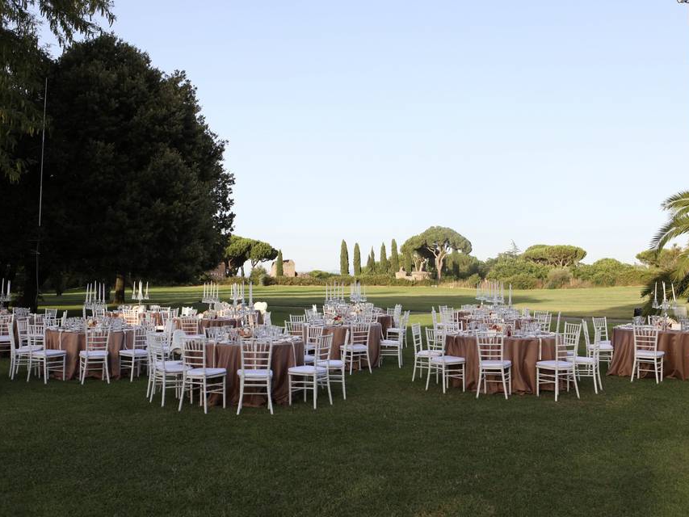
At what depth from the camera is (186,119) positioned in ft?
77.0

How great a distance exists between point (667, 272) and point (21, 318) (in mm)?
15476

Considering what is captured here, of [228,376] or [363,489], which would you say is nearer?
[363,489]

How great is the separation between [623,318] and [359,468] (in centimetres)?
2331

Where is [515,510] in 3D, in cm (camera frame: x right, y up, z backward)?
(131, -193, -504)

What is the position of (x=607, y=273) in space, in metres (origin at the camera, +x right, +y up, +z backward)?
(23.48, -1.34, -58.52)

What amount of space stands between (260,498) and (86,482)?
1592 mm

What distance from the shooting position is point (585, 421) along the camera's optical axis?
26.3 ft

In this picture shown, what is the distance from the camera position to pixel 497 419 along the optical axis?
26.7 feet

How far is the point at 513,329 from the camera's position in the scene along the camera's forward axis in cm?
1169

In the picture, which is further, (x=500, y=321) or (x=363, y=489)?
(x=500, y=321)

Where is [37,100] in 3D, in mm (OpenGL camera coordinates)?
(-9435, 4855, -20545)

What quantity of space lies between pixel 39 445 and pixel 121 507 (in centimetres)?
232

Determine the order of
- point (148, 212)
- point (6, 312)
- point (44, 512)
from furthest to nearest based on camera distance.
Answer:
point (148, 212) → point (6, 312) → point (44, 512)

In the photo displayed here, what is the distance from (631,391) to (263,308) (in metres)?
8.48

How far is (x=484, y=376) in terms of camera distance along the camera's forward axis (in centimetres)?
996

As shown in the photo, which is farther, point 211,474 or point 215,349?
point 215,349

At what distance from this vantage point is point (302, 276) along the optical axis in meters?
70.1

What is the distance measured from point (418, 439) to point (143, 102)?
1792 cm

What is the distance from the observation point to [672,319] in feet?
41.1

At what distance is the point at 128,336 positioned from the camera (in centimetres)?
1199

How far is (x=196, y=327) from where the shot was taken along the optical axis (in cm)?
1486

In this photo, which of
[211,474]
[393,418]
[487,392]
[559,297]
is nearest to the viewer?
[211,474]
